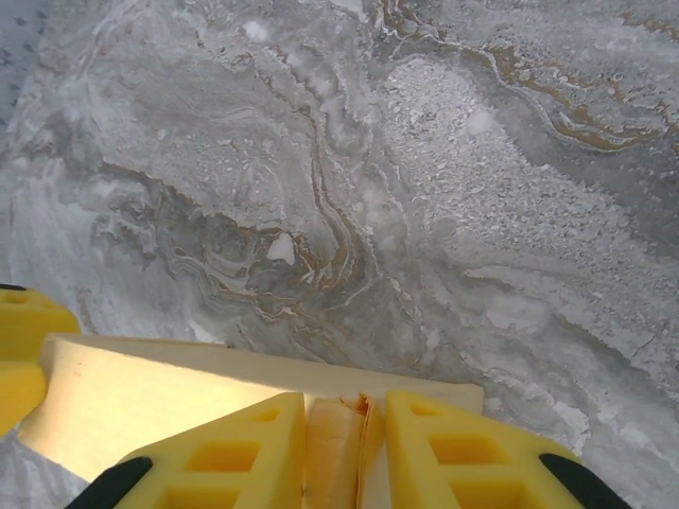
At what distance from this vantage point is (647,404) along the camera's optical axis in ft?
0.469

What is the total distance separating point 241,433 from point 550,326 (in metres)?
0.136

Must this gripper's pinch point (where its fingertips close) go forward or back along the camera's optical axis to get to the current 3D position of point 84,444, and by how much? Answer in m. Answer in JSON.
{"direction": "forward", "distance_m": 0.044}

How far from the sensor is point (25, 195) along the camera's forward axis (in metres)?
0.462

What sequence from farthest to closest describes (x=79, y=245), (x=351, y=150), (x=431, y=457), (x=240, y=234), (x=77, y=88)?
(x=77, y=88)
(x=79, y=245)
(x=240, y=234)
(x=351, y=150)
(x=431, y=457)

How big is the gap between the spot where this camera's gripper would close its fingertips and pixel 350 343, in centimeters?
11.6

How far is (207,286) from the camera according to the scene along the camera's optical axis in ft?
0.896

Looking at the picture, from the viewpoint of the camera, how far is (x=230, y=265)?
0.873ft

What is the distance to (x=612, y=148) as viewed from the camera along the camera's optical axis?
0.167m

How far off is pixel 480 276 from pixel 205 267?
180mm

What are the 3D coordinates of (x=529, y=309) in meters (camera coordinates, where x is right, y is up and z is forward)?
(0.078, -0.022, 0.170)

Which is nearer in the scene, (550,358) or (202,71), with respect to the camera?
(550,358)

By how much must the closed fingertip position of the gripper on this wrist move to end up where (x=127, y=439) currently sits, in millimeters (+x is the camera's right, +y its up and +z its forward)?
(-66, -21, 33)

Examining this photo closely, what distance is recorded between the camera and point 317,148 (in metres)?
0.250

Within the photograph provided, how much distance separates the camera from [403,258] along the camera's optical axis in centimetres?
20.4

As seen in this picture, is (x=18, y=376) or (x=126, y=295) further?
(x=126, y=295)

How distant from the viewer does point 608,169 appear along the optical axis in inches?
6.54

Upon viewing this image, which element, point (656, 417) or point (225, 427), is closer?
point (225, 427)

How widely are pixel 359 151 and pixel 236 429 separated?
18.6cm

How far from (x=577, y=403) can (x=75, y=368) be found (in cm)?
18.6

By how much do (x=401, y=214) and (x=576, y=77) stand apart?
0.320ft

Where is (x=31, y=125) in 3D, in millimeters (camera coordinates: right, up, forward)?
(-379, 159, 502)

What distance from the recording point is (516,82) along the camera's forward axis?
195 mm

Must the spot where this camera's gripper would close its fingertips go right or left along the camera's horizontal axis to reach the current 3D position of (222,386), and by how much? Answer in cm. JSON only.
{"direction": "left", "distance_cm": 3.3}

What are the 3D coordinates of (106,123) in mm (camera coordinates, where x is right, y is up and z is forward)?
(-229, 128, 401)

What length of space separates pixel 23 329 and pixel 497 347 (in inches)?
8.28

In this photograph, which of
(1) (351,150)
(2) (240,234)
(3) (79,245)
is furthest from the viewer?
(3) (79,245)
